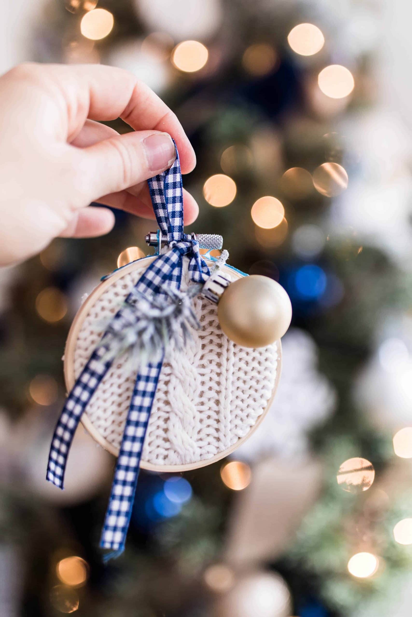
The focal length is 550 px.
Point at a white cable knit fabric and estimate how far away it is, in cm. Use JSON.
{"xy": [185, 385], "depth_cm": 21.4}
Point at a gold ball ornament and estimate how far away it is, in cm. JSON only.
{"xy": [254, 311], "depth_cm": 19.7}
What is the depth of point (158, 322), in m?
0.198
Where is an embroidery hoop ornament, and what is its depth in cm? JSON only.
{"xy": [148, 336], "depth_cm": 19.4}
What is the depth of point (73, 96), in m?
0.212
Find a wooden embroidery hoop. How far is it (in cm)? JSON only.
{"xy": [73, 379], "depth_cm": 21.4}
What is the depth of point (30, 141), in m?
0.197
